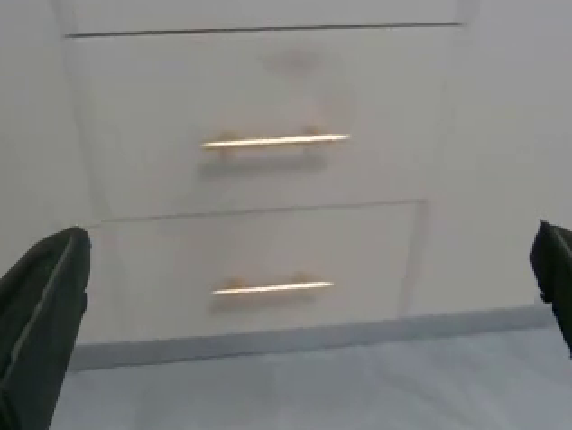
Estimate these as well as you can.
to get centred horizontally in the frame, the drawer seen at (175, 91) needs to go right.
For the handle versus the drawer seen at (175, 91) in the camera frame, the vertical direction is down.
